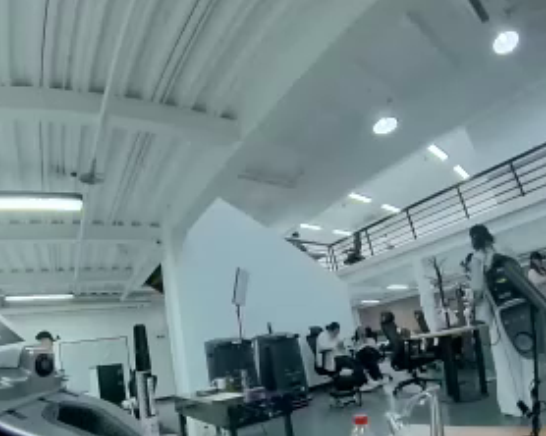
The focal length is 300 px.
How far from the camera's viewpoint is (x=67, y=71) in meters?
1.608

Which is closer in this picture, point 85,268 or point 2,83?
point 2,83

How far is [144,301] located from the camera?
14.659 feet

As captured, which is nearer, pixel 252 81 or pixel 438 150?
pixel 252 81

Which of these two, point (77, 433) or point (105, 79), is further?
point (105, 79)

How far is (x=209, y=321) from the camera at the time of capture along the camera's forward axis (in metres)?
3.435

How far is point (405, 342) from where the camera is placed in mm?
3472

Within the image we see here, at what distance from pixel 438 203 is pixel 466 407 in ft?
14.051

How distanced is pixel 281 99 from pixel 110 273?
3.723 metres

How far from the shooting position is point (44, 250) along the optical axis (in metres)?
3.453

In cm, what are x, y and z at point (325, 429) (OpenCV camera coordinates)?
(63.5, 210.0, 255.3)

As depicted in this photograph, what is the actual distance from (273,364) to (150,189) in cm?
260.1

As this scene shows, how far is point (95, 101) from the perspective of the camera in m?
1.797

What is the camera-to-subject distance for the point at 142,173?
2768mm

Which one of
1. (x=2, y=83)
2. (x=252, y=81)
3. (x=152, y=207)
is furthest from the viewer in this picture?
(x=152, y=207)

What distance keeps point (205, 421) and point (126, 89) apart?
238.3 centimetres

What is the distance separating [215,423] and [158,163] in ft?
7.480

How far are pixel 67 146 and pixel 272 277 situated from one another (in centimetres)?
313.5

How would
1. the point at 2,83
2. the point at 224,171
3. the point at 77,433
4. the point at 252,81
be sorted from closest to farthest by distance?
the point at 77,433, the point at 2,83, the point at 252,81, the point at 224,171

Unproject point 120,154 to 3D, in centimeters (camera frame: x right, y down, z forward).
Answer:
(-126.7, -61.5, 244.8)

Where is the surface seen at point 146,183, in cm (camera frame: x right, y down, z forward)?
(-125.0, -39.8, 292.6)

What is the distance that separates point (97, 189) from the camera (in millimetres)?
2736

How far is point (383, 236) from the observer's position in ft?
19.699
